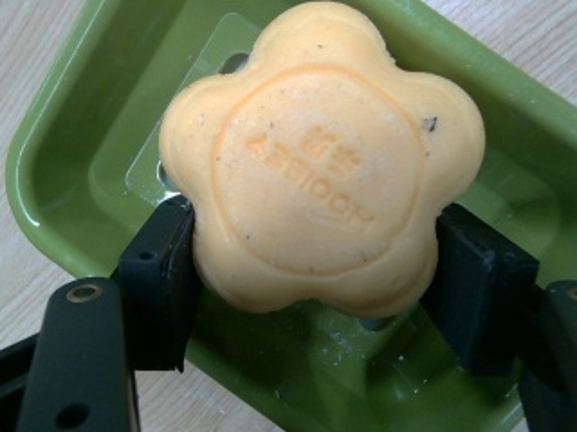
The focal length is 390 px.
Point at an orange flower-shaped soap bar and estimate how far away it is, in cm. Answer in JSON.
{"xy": [323, 143], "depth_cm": 5.8}
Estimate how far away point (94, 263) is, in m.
0.089
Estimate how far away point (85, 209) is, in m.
0.100
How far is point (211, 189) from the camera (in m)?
0.063
